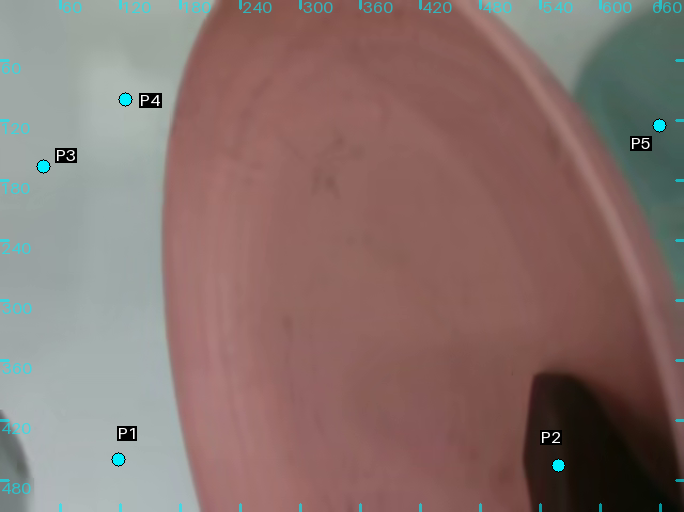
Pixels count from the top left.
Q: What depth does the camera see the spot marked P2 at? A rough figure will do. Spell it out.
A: ten centimetres
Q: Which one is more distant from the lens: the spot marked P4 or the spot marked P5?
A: the spot marked P4
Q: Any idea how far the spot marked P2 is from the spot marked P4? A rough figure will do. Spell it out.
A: thirty-three centimetres
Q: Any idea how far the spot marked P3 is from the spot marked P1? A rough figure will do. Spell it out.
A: sixteen centimetres
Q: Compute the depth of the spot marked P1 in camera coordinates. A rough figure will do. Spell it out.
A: thirty-three centimetres
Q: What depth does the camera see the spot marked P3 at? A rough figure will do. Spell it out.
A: thirty-six centimetres
